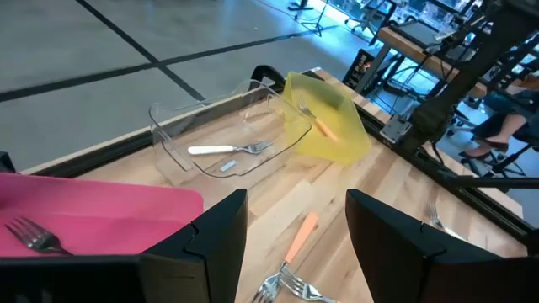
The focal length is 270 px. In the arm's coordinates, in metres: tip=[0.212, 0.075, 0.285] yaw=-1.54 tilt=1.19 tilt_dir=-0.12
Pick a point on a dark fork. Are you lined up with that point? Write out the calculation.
Dark fork: at (32, 235)
Going straight down, the gripper lands: below the image
Gap right in the image ≈ -0.208 m
Gap up in the image ≈ 0.102 m
Image right, in the arm's axes = (cos(yaw), sin(yaw)) = (cos(-1.54), sin(-1.54)) = (0.031, -1.000)
Image up, in the arm's axes = (-sin(yaw), cos(yaw)) = (1.000, 0.031)
Move = gap right × image right + gap up × image up = -0.208 × (0.031, -1.000) + 0.102 × (1.000, 0.031) = (0.096, 0.211) m
Goal = tip + move = (0.212, 0.075) + (0.096, 0.211) = (0.308, 0.286) m
Length of the move = √(0.096² + 0.211²) = 0.232 m
Lined up (within 0.02 m)? 0.232 ≥ 0.02, so no
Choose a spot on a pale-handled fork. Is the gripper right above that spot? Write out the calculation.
Pale-handled fork: at (306, 230)
Going straight down, the gripper lands: below the image
Gap right in the image ≈ 0.159 m
Gap up in the image ≈ 0.183 m
Image right, in the arm's axes = (cos(yaw), sin(yaw)) = (cos(-1.54), sin(-1.54)) = (0.031, -1.000)
Image up, in the arm's axes = (-sin(yaw), cos(yaw)) = (1.000, 0.031)
Move = gap right × image right + gap up × image up = 0.159 × (0.031, -1.000) + 0.183 × (1.000, 0.031) = (0.188, -0.153) m
Goal = tip + move = (0.212, 0.075) + (0.188, -0.153) = (0.400, -0.078) m
Length of the move = √(0.188² + (-0.153)²) = 0.242 m
Lined up (within 0.02 m)? 0.242 ≥ 0.02, so no
